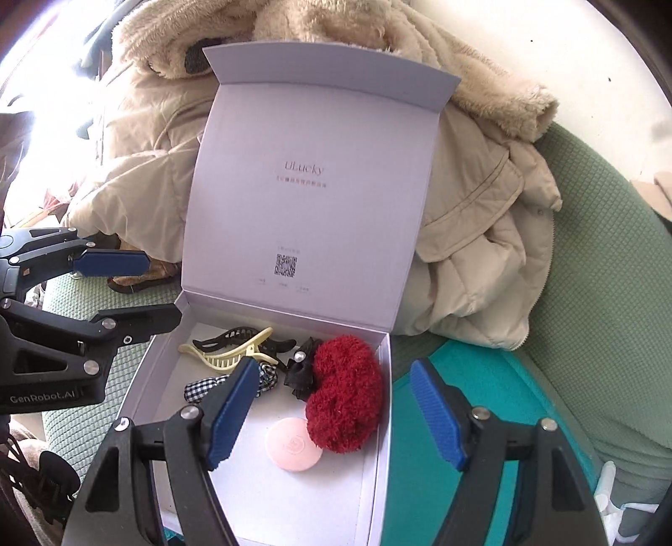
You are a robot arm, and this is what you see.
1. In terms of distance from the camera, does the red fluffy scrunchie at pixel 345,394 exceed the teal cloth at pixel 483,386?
No.
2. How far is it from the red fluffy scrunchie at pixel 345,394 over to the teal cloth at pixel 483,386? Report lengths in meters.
Close to 0.208 meters.
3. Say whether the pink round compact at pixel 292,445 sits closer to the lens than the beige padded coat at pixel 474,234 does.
Yes.
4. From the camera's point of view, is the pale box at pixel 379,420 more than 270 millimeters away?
No.
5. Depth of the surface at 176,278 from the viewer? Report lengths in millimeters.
The depth is 313 millimeters.
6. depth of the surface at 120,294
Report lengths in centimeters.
Its depth is about 27.7 centimeters.
